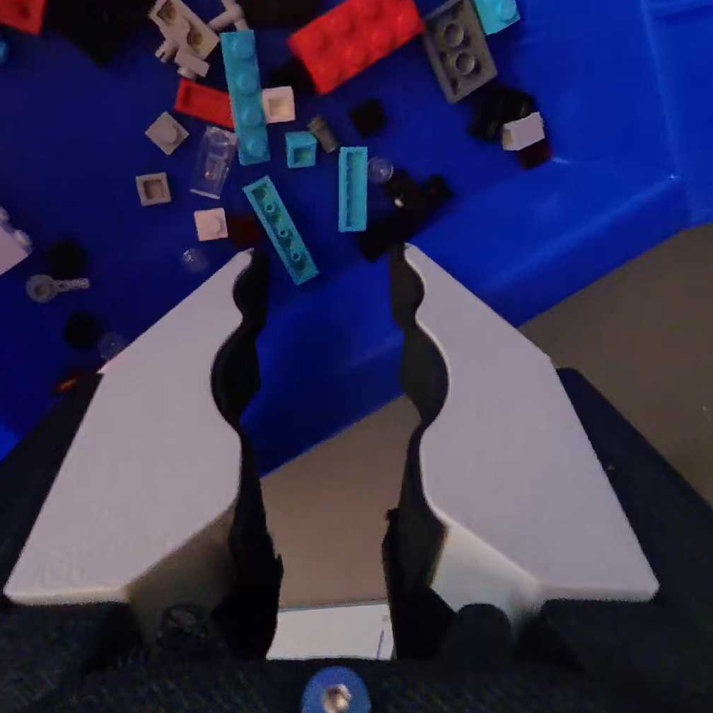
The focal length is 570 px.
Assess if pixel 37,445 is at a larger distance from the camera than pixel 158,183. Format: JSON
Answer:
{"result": false}
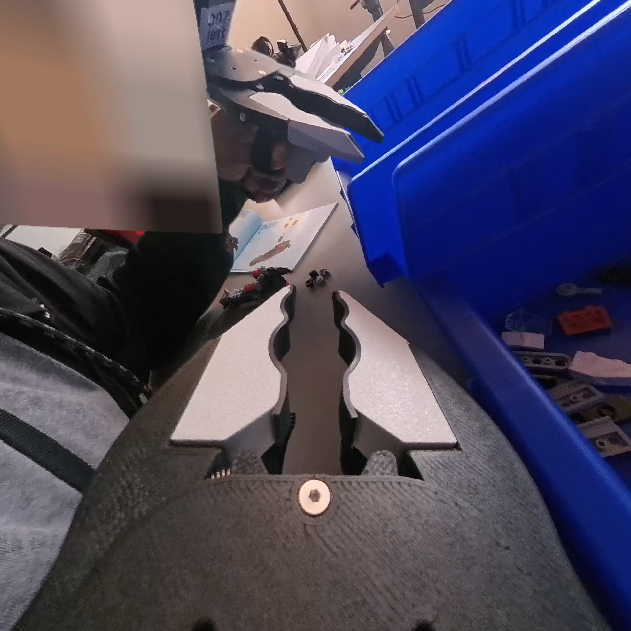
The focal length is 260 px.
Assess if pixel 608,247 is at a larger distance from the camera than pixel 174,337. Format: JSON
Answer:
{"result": false}
